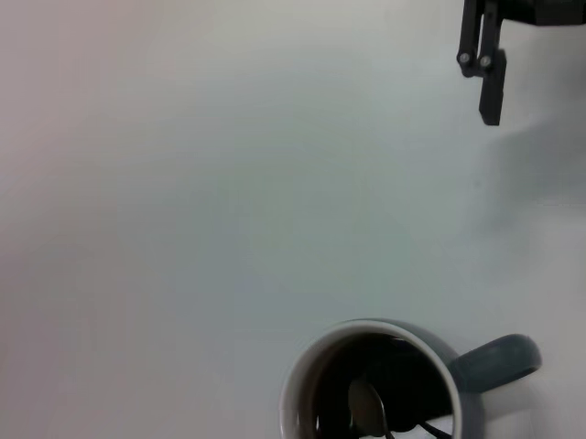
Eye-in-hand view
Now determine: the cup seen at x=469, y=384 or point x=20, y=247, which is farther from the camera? point x=20, y=247
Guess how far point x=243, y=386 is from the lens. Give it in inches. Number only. 13
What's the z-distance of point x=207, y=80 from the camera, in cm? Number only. 42
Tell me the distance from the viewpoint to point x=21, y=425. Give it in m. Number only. 0.39
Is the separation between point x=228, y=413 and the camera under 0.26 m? No.
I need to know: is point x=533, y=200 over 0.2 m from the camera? Yes.
